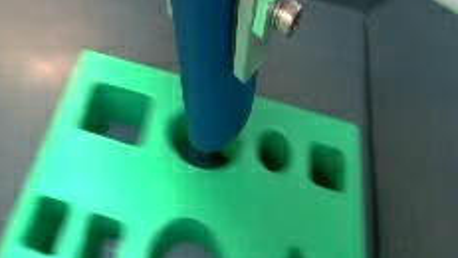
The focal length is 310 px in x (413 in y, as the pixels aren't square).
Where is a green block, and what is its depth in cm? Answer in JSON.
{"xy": [94, 221], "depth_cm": 21.8}
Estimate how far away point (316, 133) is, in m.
0.241
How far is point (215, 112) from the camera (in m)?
0.167
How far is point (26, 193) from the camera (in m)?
0.216
